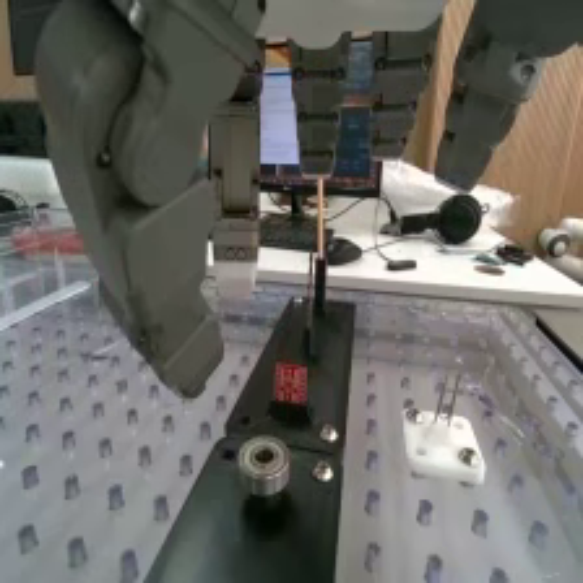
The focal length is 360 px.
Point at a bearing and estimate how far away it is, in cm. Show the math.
Position in the image: (264, 467)
Endpoints: (240, 465), (287, 465)
Span in pixels = 287 - 240 = 47 px
Physical span ≈ 2.0 cm
Distance from the camera = focal length · physical span / span in pixels = 360 · 2.0 / 47 = 15.3 cm
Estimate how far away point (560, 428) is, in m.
0.217
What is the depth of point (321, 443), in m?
0.191
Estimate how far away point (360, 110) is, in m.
0.951
